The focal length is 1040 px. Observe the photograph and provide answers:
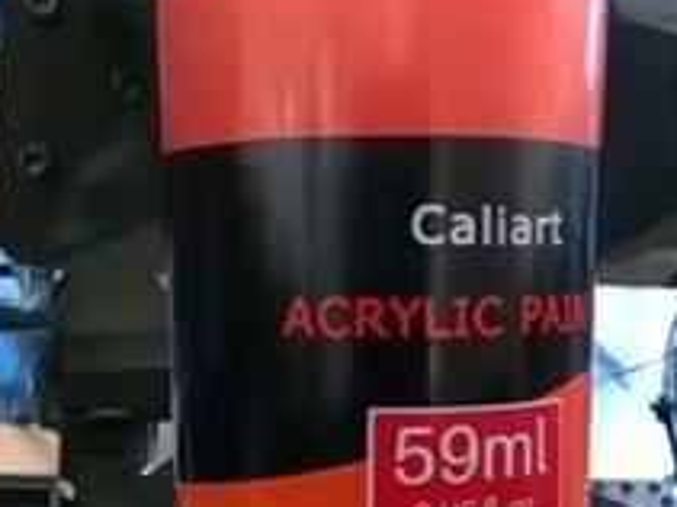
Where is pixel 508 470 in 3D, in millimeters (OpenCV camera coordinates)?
(12, 15, 73)

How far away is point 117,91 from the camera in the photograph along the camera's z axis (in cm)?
16.1

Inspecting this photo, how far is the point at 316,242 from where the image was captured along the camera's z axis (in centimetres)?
7.1

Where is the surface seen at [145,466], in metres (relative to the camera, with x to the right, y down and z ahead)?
(-0.115, 0.127, 0.608)

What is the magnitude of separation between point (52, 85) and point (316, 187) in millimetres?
100

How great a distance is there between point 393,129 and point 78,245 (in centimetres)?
10.0

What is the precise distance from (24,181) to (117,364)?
0.413 m

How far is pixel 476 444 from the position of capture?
7.2 centimetres

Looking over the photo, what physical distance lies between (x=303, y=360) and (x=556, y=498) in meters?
0.021

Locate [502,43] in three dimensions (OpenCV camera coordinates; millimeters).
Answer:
(11, -14, 73)

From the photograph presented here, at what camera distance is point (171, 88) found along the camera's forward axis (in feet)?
0.258

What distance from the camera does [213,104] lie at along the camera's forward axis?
2.95 inches

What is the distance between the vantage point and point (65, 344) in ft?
1.822

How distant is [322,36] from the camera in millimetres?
71

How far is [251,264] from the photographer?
0.073 meters

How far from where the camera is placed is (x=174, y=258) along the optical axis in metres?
0.079
